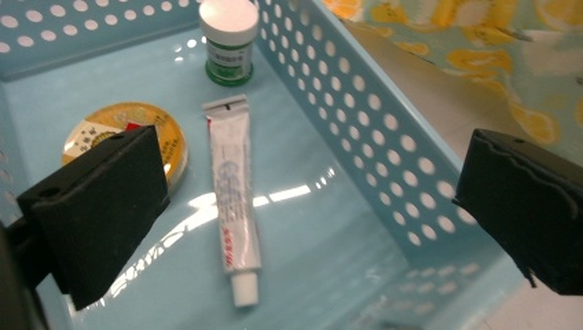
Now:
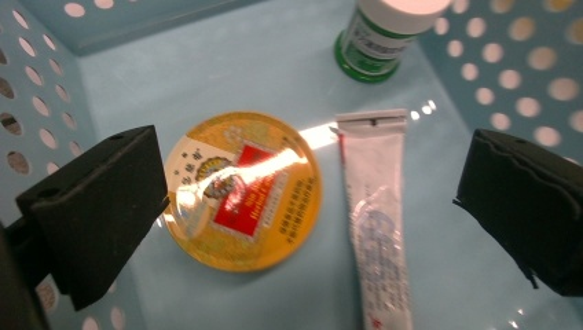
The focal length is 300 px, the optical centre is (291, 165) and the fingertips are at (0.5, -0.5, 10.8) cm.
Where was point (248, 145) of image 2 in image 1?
[130, 122]
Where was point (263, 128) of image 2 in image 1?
[141, 111]
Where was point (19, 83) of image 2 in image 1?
out of view
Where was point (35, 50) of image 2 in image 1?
out of view
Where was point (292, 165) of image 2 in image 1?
[162, 133]
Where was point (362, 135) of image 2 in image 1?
[222, 117]
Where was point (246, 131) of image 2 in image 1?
[130, 114]
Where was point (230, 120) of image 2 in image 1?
[118, 108]
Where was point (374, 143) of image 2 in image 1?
[229, 121]
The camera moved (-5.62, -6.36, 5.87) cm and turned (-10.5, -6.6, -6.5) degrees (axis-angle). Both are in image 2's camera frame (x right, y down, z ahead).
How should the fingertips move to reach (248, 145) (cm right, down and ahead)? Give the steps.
Same point in image 1: (130, 122)
Lens distortion: small
With the camera's turn undone = (130, 122) rotated by (10.5, 6.6, 6.5) degrees = (174, 51)
Disparity in y = 51 - 145 = -94 px
Pixels from centre = 51 - 165 = -114 px
Depth = (focal length × move down - pixels from centre × move ahead) / disparity = (300 × (-6.36) - (-114) × 5.87) / (-94) = (-1908 - (-669.18)) / (-94) = -1238.82 / (-94) = 13.2 cm
Right of the camera = (x - centre x) × depth / focal length = (248 - 291) × 13.2 / 300 = -1.9 cm
Down from the camera = (y - centre y) × depth / focal length = (145 - 165) × 13.2 / 300 = -0.9 cm
Offset = (right, down, depth) - fingertips = (-1.9, -0.9, 13.2) - (0.5, -0.5, 10.8) = (-2.4, -0.4, 2.4) cm
Is that point where the fingertips would close? no
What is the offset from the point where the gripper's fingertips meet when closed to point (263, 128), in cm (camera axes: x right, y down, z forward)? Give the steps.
Same point in image 1: (141, 111)
Lens distortion: small
With the camera's turn undone = (141, 111) rotated by (10.5, 6.6, 6.5) degrees = (185, 41)
Disparity in y = 41 - 128 = -87 px
Pixels from centre = 41 - 165 = -124 px
Depth = (focal length × move down - pixels from centre × move ahead) / disparity = (300 × (-6.36) - (-124) × 5.87) / (-87) = (-1908 - (-727.88)) / (-87) = -1180.12 / (-87) = 13.6 cm
Right of the camera = (x - centre x) × depth / focal length = (263 - 291) × 13.6 / 300 = -1.3 cm
Down from the camera = (y - centre y) × depth / focal length = (128 - 165) × 13.6 / 300 = -1.7 cm
Offset = (right, down, depth) - fingertips = (-1.3, -1.7, 13.6) - (0.5, -0.5, 10.8) = (-1.8, -1.2, 2.8) cm
Is that point where the fingertips would close? no
